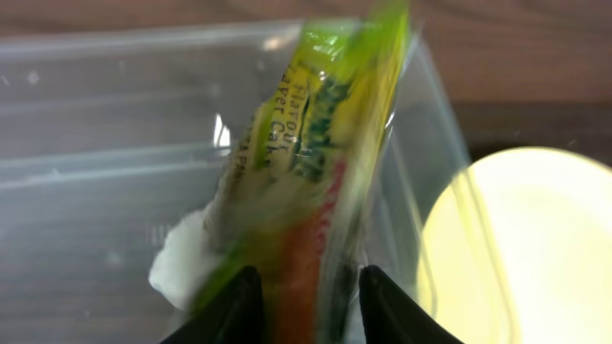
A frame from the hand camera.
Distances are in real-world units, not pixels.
**The spot at pixel (385, 168) to the spot at pixel (8, 85), how far?**
10.6 in

**How far off is the spot at pixel (385, 168) from whoever took this picture?**
8.5 in

**Find the depth of the spot at pixel (590, 241).**
8.3 in

**How far do you reckon the spot at pixel (404, 169) is from the spot at pixel (20, 219)?**
9.7 in

**For my depth test, please say which of the spot at pixel (472, 176) and the spot at pixel (242, 68) is the farther object.**
The spot at pixel (242, 68)

**Please tell me the depth of the spot at pixel (404, 169) as seen from the camera.**
8.6 in

**Figure out the depth difference between the spot at pixel (8, 85) and the closer spot at pixel (20, 219)**
1.2 in

